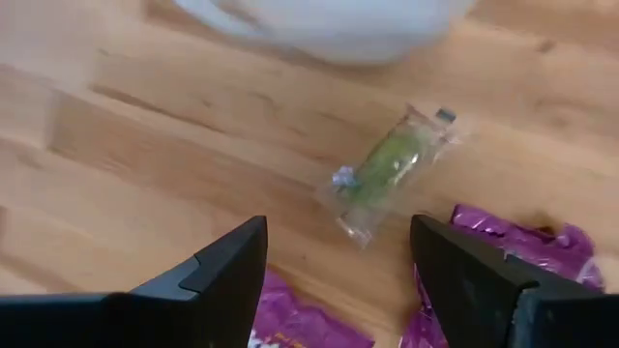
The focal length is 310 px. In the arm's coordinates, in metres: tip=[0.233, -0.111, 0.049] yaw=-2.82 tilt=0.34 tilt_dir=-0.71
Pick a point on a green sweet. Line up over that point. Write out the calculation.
Green sweet: at (388, 169)
Going straight down, the gripper lands at: (355, 201)
Offset right in the picture: about 0.017 m
Offset up in the picture: about 0.017 m
Picture right, in the arm's axes = (cos(yaw), sin(yaw)) = (cos(-2.82), sin(-2.82)) = (-0.949, -0.316)
Picture up, in the arm's axes = (-sin(yaw), cos(yaw)) = (0.316, -0.949)
Move = offset right * picture right + offset up * picture up = 0.017 * (-0.949, -0.316) + 0.017 * (0.316, -0.949) = (-0.011, -0.022) m
New position = tip + move = (0.233, -0.111) + (-0.011, -0.022) = (0.222, -0.133) m
Length of the move = sqrt((-0.011)^2 + (-0.022)^2) = 0.025 m
Lined up before the move (within 0.02 m)? 0.025 >= 0.02, so no
